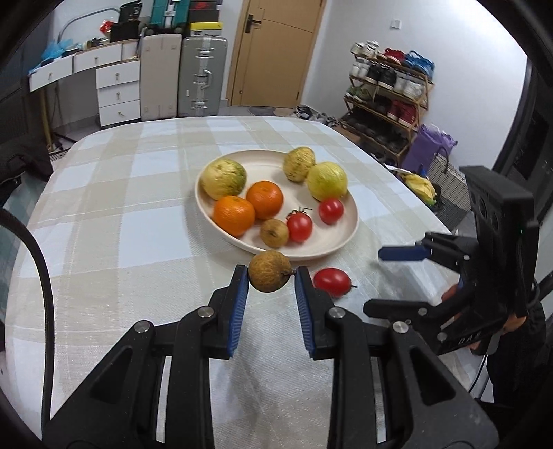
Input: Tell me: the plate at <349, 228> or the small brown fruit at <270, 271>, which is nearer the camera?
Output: the small brown fruit
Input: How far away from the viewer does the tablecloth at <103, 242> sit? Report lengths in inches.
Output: 6.6 in
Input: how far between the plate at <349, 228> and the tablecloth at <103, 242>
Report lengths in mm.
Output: 271 mm
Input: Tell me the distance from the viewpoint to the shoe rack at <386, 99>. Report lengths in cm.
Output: 126.3 cm
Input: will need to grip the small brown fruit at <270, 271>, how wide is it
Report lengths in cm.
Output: 2.5 cm
